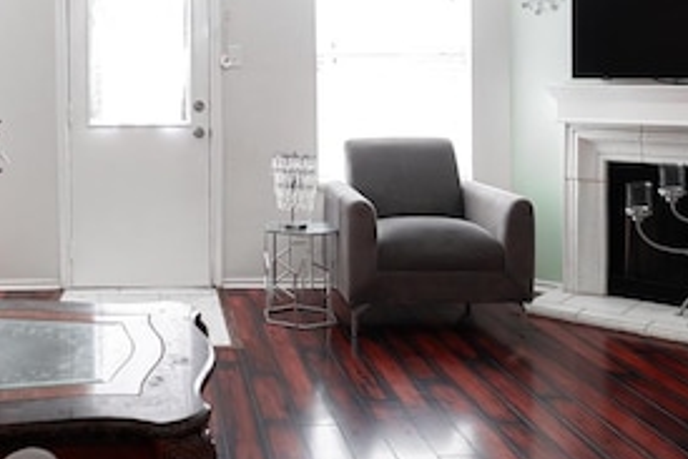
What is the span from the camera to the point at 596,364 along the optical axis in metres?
4.07

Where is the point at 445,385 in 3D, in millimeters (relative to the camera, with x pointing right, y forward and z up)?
(390, 3698, -629)

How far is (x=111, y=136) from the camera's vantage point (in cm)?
480

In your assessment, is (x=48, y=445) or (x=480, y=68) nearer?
(x=48, y=445)

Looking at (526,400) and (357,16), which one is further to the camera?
(357,16)

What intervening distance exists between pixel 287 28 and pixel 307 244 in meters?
1.33

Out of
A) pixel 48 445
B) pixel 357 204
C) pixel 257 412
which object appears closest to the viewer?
pixel 48 445

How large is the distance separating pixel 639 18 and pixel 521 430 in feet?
8.40

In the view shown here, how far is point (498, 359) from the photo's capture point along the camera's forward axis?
407 cm

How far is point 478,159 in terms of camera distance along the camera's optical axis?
536cm

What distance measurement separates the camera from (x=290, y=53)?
16.3 feet

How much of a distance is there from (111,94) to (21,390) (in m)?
3.15

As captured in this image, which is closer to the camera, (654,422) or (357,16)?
(654,422)

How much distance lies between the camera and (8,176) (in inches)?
184

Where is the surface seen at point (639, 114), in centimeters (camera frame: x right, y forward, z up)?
(154, 475, 65)

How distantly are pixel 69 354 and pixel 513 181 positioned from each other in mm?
3764

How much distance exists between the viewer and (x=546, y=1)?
5.10 meters

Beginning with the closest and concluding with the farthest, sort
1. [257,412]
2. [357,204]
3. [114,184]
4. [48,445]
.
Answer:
[48,445], [257,412], [357,204], [114,184]

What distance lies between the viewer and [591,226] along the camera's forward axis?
505 cm

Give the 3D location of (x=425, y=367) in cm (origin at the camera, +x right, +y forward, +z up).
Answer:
(33, 390, -59)

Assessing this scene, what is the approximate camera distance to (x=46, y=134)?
4701 mm

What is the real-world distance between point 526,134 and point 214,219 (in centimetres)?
199

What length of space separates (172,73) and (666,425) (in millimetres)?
3053
